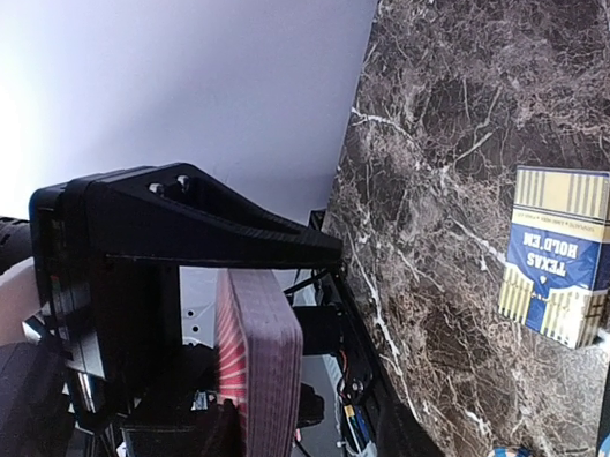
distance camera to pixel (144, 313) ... 14.5 cm
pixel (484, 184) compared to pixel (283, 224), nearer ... Pixel (283, 224)
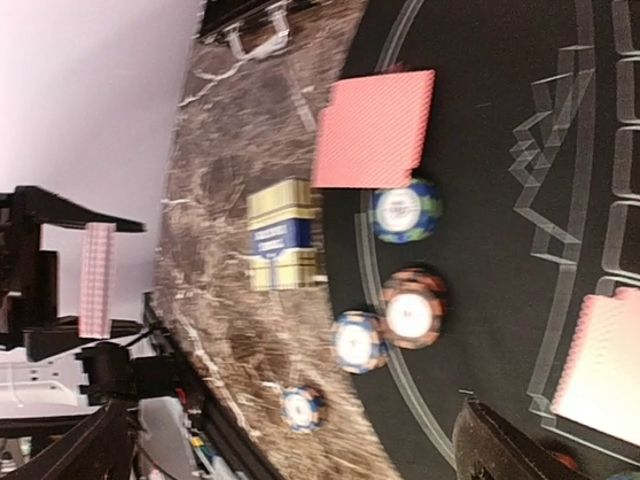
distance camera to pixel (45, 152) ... 50.9 cm
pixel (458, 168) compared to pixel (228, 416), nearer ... Pixel (458, 168)
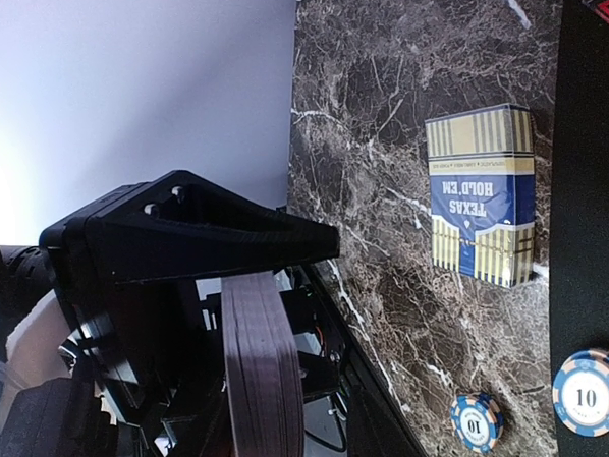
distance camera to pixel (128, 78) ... 42.1 cm
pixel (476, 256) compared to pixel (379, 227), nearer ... Pixel (476, 256)
